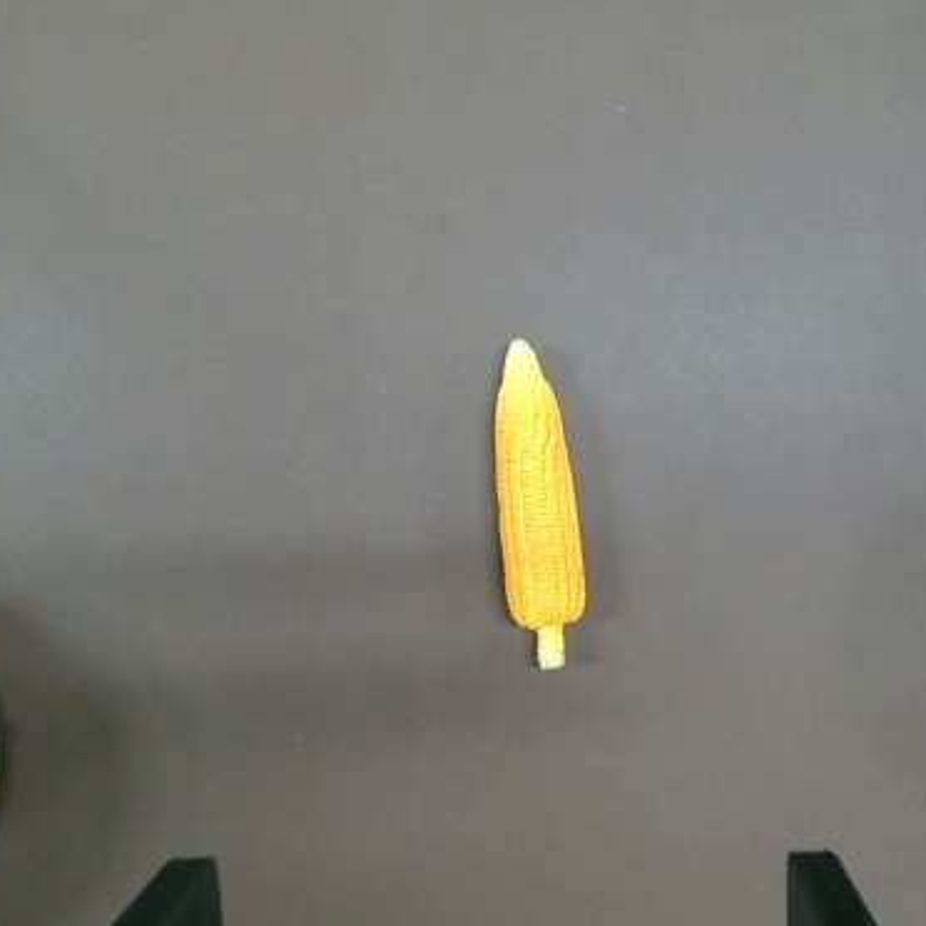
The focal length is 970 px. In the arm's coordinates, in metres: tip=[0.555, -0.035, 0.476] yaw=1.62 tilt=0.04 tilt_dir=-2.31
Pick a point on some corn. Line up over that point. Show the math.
Corn: at (541, 531)
Going straight down, the gripper lands at: (566, 551)
Offset right in the image ≈ -0.015 m
Offset up in the image ≈ 0.013 m
Image right, in the arm's axes = (cos(yaw), sin(yaw)) = (cos(1.62), sin(1.62)) = (-0.049, 0.999)
Image up, in the arm's axes = (-sin(yaw), cos(yaw)) = (-0.999, -0.049)
Move = offset right × image right + offset up × image up = -0.015 × (-0.049, 0.999) + 0.013 × (-0.999, -0.049) = (-0.012, -0.016) m
Target = tip + move = (0.555, -0.035) + (-0.012, -0.016) = (0.543, -0.051) m
Length of the move = √((-0.012)² + (-0.016)²) = 0.02000 m
Lined up before moving (within 0.02 m)? 0.02000 ≥ 0.02, so no
